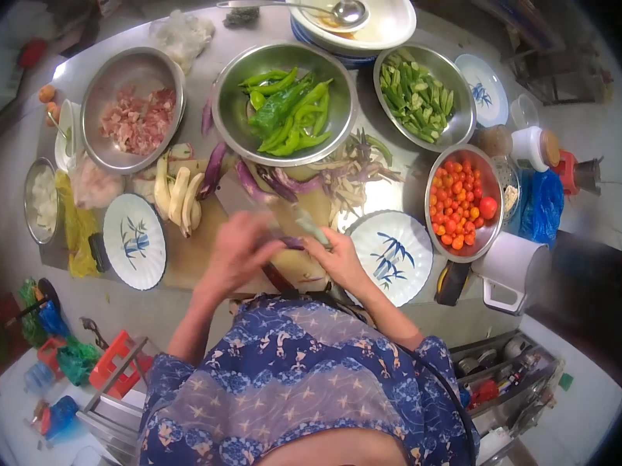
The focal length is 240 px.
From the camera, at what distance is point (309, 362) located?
241 millimetres

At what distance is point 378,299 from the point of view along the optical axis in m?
0.38

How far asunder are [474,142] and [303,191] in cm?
44.5

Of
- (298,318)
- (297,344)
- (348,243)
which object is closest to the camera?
(297,344)

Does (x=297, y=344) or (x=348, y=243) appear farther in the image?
(x=348, y=243)

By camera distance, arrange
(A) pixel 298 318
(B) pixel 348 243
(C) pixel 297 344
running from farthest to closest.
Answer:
(B) pixel 348 243 > (A) pixel 298 318 > (C) pixel 297 344

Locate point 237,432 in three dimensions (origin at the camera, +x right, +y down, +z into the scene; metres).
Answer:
(-0.064, 0.184, 0.155)

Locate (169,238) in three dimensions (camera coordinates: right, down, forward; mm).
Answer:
(-324, 11, 484)

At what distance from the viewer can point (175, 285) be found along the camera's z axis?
1.667ft

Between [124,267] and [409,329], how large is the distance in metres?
0.67

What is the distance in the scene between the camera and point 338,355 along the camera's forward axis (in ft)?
0.78

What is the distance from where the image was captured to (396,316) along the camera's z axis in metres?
0.38

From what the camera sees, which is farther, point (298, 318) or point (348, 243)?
point (348, 243)

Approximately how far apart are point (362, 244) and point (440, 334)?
1539mm

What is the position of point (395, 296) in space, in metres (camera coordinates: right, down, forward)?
(0.214, 0.157, 0.559)

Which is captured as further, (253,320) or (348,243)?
(348,243)

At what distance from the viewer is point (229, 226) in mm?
359

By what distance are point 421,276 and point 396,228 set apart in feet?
0.48

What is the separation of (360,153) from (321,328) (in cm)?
37.5

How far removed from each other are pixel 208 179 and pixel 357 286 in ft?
1.14

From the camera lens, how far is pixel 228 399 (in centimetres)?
18.3

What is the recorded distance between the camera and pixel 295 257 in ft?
1.74

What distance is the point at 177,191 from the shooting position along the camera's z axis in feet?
1.37
